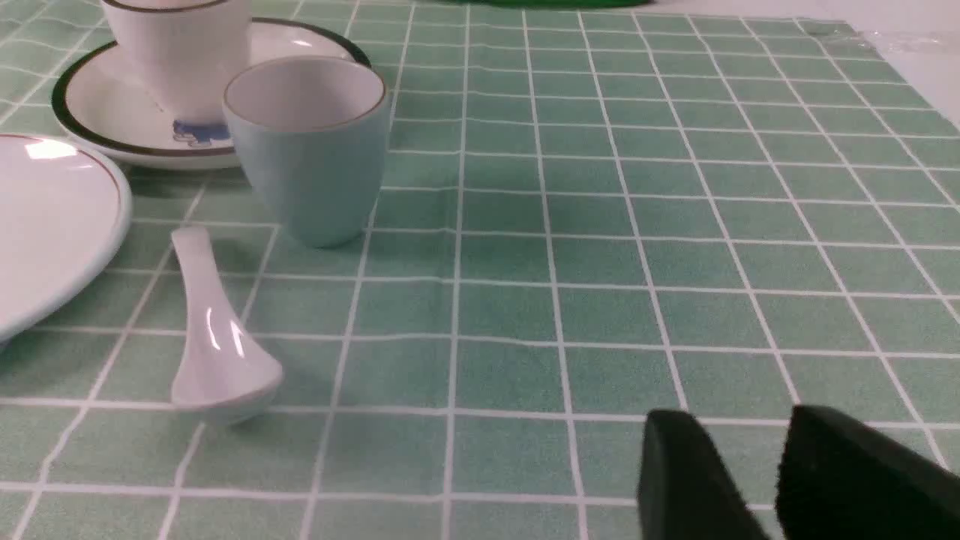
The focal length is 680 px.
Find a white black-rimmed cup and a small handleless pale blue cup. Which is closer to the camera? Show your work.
White black-rimmed cup: at (179, 52), depth ≈ 37.2 cm
Small handleless pale blue cup: at (312, 158), depth ≈ 29.9 cm
Comparison: 29.9 < 37.2
Closer: small handleless pale blue cup
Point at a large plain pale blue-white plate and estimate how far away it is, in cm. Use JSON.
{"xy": [53, 217], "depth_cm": 34.2}
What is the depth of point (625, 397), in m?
0.286
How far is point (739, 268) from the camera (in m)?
0.351
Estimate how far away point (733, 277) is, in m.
0.345
